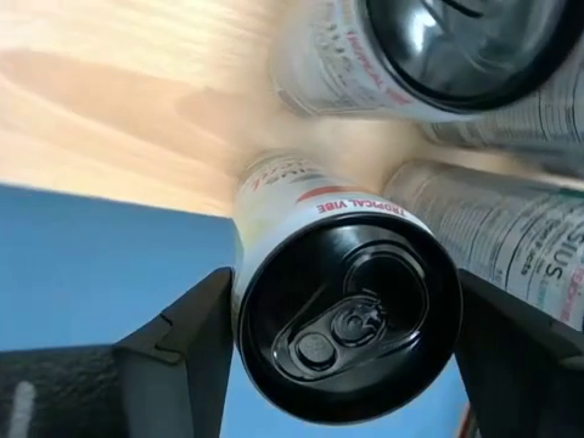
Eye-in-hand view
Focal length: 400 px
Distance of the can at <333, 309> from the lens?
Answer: about 3.5 in
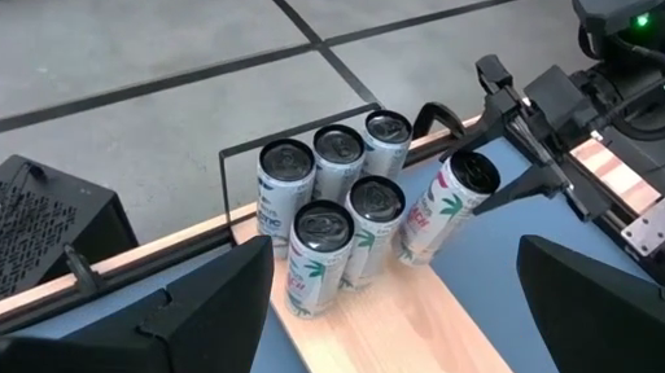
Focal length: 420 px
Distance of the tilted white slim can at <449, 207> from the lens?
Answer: about 16.2 in
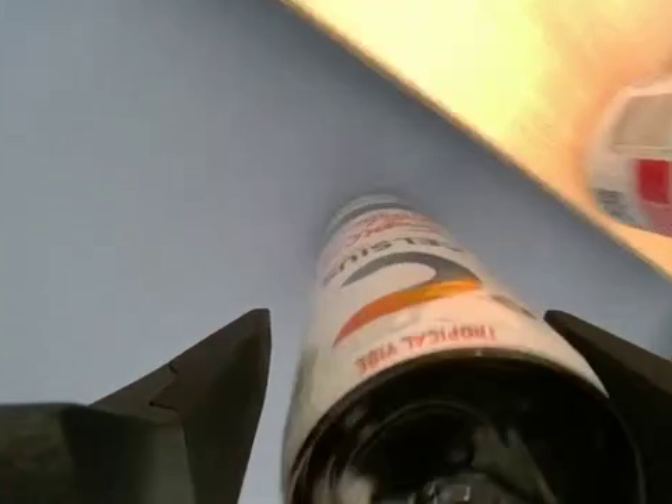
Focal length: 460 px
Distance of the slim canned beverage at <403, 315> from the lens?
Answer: about 3.1 in
